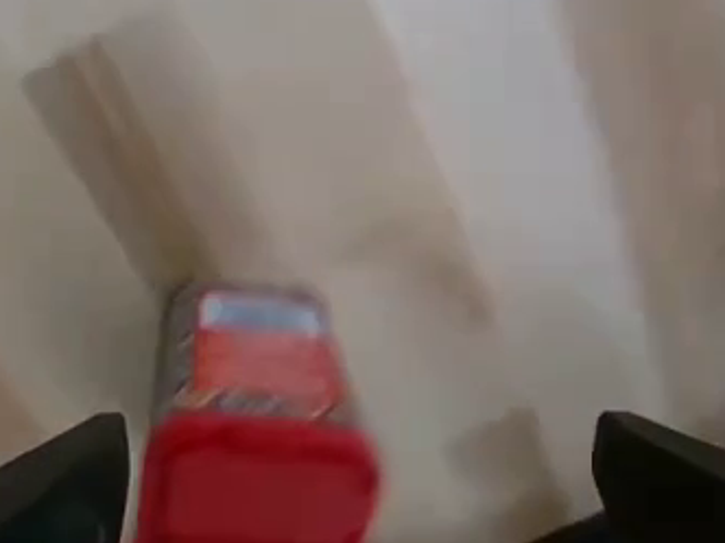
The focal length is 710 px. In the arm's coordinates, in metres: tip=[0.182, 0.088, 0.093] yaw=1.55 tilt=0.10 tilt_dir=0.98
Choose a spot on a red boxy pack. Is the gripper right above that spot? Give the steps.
Red boxy pack: pixel (258, 485)
Where the gripper would land: (310, 243)
Error right in the picture ≈ -0.018 m
Error up in the picture ≈ -0.017 m
Picture right, in the arm's axes = (cos(yaw), sin(yaw)) = (cos(1.55), sin(1.55)) = (0.021, 1.000)
Picture up, in the arm's axes = (-sin(yaw), cos(yaw)) = (-1.000, 0.021)
Move = error right × picture right + error up × picture up = -0.018 × (0.021, 1.000) + (-0.017) × (-1.000, 0.021) = (0.017, -0.018) m
Target = tip + move = (0.182, 0.088) + (0.017, -0.018) = (0.199, 0.070) m
Distance to move = √(0.017² + (-0.018)²) = 0.025 m
Lined up (within 0.02 m)? 0.025 ≥ 0.02, so no
